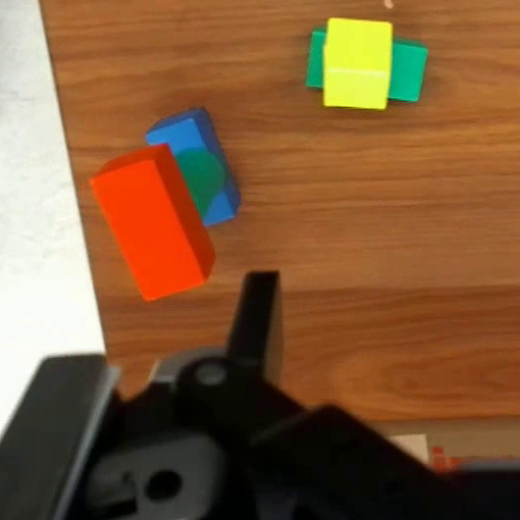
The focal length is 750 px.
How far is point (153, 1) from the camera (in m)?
0.393
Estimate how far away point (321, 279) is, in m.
0.453
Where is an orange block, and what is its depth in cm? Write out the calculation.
Location: (138, 184)
Opposite edges: (125, 155), (184, 290)
Size in the image = √((184 - 125)² + (290 - 155)²) = 147 px
True size ≈ 6.2 cm
Distance = focal length · true size / size in the image = 750 · 6.2 / 147 = 31.6 cm
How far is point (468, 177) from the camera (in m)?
0.426
